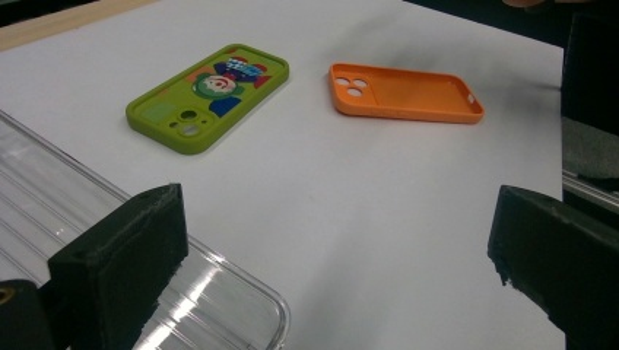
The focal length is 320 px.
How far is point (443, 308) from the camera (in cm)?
18.7
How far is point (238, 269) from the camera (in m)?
0.187
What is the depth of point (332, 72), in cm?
32.5
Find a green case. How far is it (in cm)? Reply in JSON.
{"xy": [190, 110], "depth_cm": 25.9}
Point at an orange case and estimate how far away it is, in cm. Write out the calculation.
Pixel: (374, 91)
Opposite edges: (331, 87), (479, 103)
Apparent span = sqrt((479 - 331)^2 + (103 - 87)^2) = 149 px
Actual span ≈ 15.7 cm
Distance = focal length * actual span / apparent span = 320 * 15.7 / 149 = 33.7 cm
